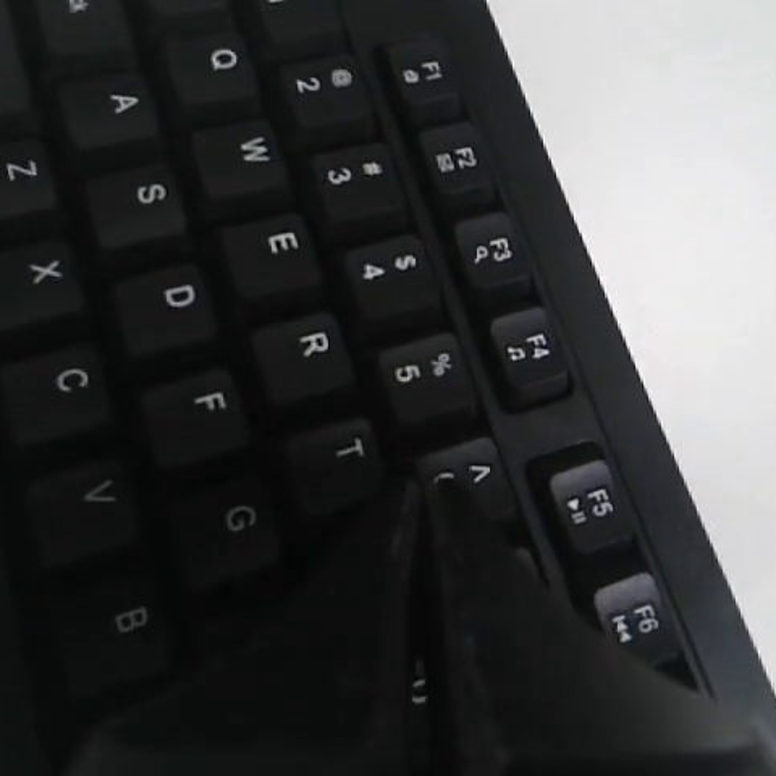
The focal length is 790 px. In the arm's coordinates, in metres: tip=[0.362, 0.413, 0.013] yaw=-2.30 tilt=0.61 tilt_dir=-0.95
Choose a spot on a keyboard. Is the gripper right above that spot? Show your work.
Keyboard: pixel (241, 259)
Where the gripper would land: (413, 578)
Gap right in the picture ≈ -0.030 m
Gap up in the picture ≈ 0.052 m
Picture right, in the arm's axes = (cos(yaw), sin(yaw)) = (cos(-2.30), sin(-2.30)) = (-0.666, -0.746)
Picture up, in the arm's axes = (-sin(yaw), cos(yaw)) = (0.746, -0.666)
Move = gap right * picture right + gap up * picture up = -0.030 * (-0.666, -0.746) + 0.052 * (0.746, -0.666) = (0.059, -0.012) m
New position = tip + move = (0.362, 0.413) + (0.059, -0.012) = (0.421, 0.401) m
Length of the move = sqrt(0.059^2 + (-0.012)^2) = 0.060 m
Lined up (within 0.02 m)? 0.060 >= 0.02, so no
